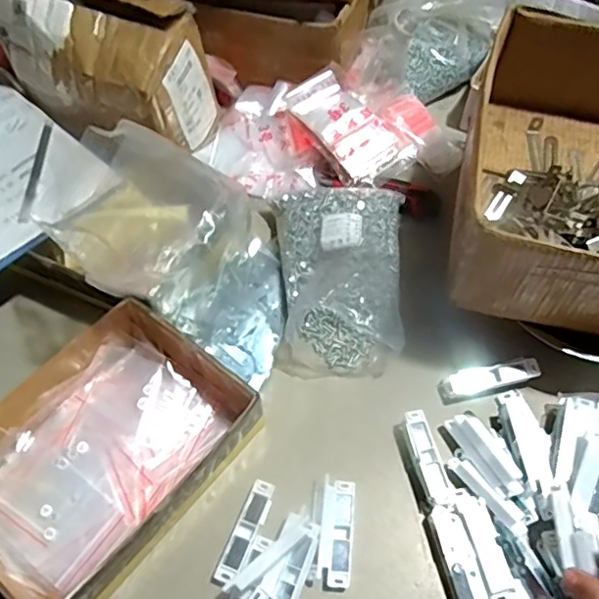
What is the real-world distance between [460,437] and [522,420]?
69 mm

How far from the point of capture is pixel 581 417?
1.818ft

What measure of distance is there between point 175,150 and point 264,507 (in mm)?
337

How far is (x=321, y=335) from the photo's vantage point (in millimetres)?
637

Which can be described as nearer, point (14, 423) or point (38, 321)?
point (14, 423)

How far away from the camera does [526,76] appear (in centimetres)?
66.2

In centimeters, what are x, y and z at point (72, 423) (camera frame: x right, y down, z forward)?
(-21.8, 12.0, 57.1)

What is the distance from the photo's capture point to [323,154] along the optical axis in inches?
28.99

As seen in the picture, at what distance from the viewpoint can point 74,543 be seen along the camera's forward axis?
508mm

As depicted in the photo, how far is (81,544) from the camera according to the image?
506 mm

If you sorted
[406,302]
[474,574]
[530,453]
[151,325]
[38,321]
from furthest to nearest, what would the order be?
[406,302], [38,321], [151,325], [530,453], [474,574]

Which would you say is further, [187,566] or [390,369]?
[390,369]

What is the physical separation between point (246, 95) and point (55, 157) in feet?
0.904

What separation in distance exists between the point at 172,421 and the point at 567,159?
0.523 metres

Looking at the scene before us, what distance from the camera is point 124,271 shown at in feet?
1.862

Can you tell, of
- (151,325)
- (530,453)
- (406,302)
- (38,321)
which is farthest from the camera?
(406,302)

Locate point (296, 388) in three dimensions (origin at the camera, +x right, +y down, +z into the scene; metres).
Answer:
(-0.002, 0.095, 0.615)

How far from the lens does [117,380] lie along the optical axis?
595 mm

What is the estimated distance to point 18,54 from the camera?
688mm

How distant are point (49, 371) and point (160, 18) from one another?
401 millimetres

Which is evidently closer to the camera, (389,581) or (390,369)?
(389,581)

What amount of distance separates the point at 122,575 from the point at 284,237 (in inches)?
14.75

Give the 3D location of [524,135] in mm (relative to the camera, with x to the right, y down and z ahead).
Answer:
(263, -190, 688)
